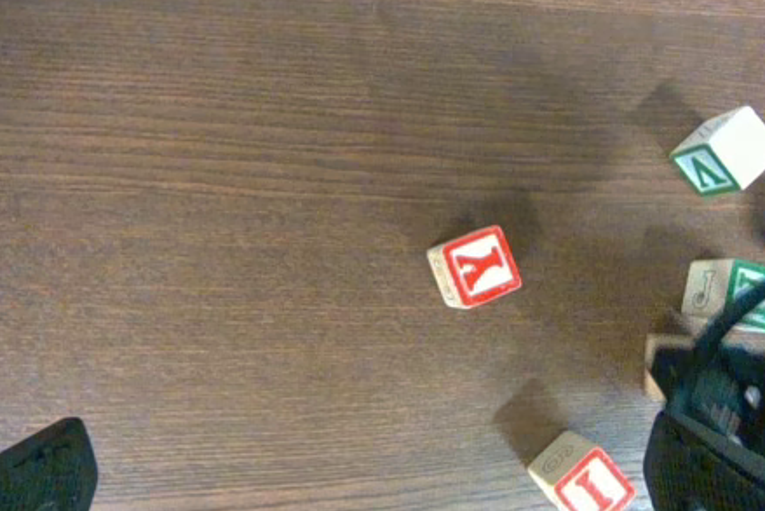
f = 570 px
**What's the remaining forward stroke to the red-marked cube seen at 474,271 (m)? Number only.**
0.151

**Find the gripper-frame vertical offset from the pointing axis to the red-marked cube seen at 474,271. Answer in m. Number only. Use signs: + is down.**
0.047

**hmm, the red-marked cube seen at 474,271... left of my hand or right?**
right

